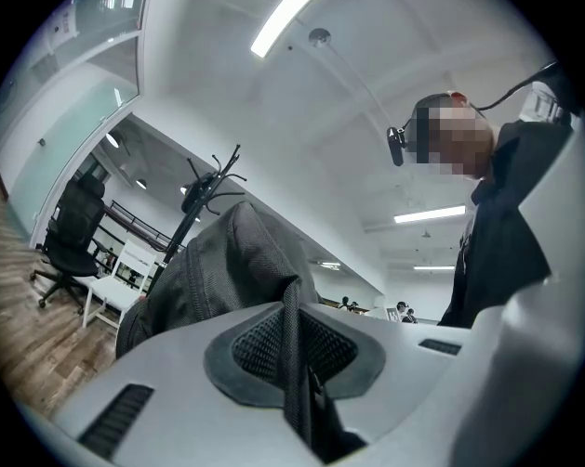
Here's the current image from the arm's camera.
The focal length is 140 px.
What is the depth value of the black coat rack at pixel [211, 187] (metres)?
Answer: Around 0.68m.
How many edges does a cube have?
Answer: A cube has twelve edges.
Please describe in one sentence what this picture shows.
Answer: A wide-angle view of an indoor room shows a dark fabric item lying over a pale gripper in the foreground, with a person in dark clothing on the right and chairs and a stand in the background.
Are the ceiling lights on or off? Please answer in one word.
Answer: On
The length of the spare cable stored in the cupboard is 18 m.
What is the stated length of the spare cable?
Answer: 18 m
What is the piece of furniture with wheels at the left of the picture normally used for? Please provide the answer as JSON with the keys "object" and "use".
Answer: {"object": "office chair", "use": "sitting at a desk"}
